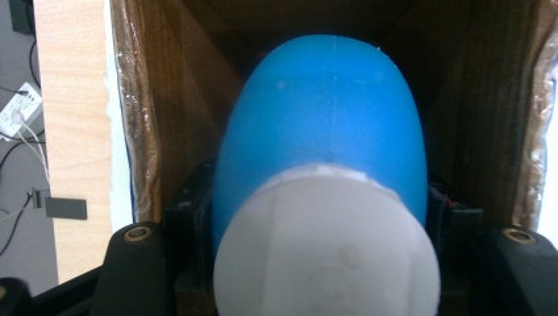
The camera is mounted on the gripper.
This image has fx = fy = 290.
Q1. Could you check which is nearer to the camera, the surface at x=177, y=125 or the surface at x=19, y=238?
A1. Between the surface at x=177, y=125 and the surface at x=19, y=238, the lens is nearest to the surface at x=177, y=125.

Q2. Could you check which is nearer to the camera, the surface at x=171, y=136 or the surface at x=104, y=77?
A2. Between the surface at x=171, y=136 and the surface at x=104, y=77, the lens is nearest to the surface at x=171, y=136.

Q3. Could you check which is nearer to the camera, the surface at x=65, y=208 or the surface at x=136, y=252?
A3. Between the surface at x=65, y=208 and the surface at x=136, y=252, the lens is nearest to the surface at x=136, y=252.

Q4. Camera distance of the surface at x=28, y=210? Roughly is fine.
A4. The depth of the surface at x=28, y=210 is 105 cm.

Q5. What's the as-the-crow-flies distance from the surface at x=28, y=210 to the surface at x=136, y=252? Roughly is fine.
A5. In the real scene, the surface at x=28, y=210 and the surface at x=136, y=252 are separated by 135 cm, point to point.

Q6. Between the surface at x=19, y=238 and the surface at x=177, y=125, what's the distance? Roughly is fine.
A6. From the surface at x=19, y=238 to the surface at x=177, y=125 it is 142 cm.

